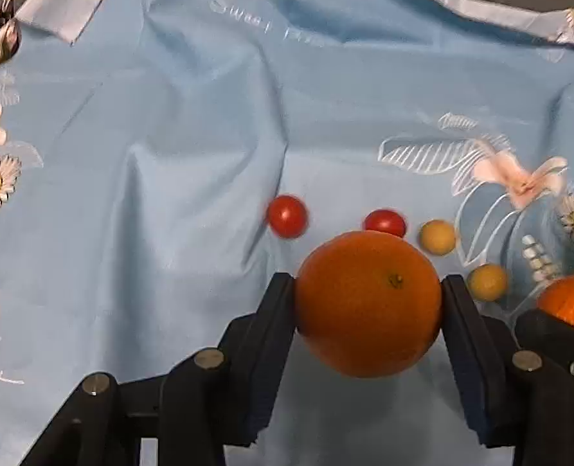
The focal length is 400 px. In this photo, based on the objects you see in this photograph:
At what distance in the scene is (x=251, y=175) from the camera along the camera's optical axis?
276 millimetres

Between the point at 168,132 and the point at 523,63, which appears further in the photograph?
the point at 523,63

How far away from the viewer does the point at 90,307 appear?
0.748 ft

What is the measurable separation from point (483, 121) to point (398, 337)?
36.1 cm

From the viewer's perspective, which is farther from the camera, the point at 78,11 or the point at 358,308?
the point at 78,11

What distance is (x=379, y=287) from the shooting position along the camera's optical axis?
10.0 cm

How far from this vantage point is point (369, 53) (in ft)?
1.58

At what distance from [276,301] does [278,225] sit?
0.16 m

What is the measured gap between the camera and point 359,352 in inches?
3.96

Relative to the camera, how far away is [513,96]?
0.42 meters

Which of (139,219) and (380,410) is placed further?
(139,219)

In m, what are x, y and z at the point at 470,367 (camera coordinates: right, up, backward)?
(0.038, -0.030, -0.075)

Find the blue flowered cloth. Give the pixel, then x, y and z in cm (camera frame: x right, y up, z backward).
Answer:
[166,164], at (-8.9, 4.7, -27.4)

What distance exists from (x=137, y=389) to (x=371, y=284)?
65mm

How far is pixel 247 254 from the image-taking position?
261 millimetres

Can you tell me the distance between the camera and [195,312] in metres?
0.23

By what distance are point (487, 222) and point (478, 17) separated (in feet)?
1.25

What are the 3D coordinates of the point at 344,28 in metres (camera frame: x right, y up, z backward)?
(0.069, 0.277, -0.483)
